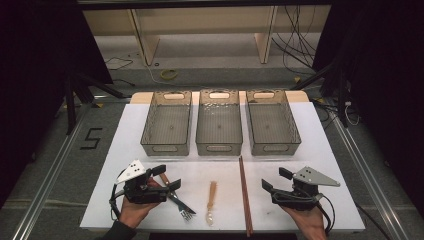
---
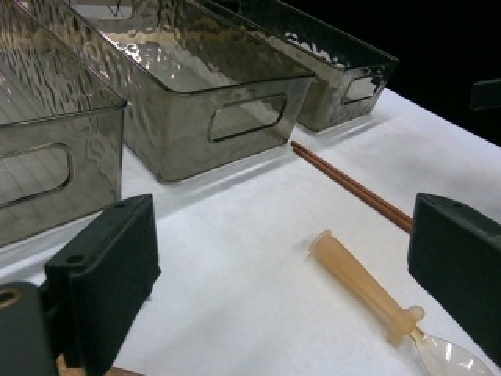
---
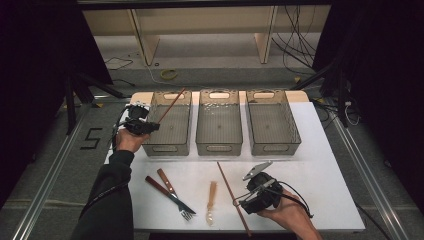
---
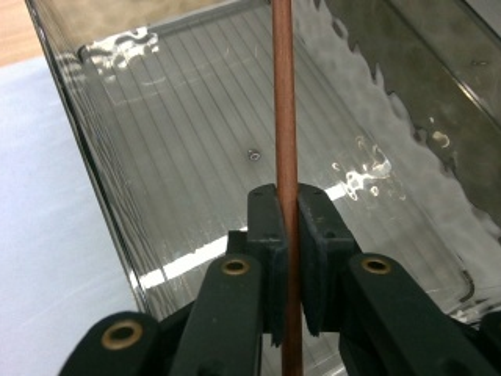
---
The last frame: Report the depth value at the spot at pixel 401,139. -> 19.0 cm
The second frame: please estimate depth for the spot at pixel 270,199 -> 27.7 cm
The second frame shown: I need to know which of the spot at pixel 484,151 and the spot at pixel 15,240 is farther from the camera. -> the spot at pixel 484,151
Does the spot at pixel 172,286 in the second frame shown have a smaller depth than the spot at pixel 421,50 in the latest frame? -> no
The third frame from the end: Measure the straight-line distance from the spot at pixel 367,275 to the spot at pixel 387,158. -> 19.9 cm
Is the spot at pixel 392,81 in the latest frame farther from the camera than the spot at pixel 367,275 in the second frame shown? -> no
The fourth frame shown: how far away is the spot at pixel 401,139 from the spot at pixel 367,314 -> 15.4 cm
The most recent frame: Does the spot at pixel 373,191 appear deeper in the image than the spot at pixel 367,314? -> yes
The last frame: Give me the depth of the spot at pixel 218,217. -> 19.1 cm
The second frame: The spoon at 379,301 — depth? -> 21.0 cm
